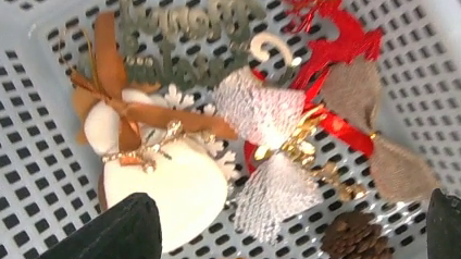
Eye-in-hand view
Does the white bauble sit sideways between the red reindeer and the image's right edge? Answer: no
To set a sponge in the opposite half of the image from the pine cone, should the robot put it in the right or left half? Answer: left
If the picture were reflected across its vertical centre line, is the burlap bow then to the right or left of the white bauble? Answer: left
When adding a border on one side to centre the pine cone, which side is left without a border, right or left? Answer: left
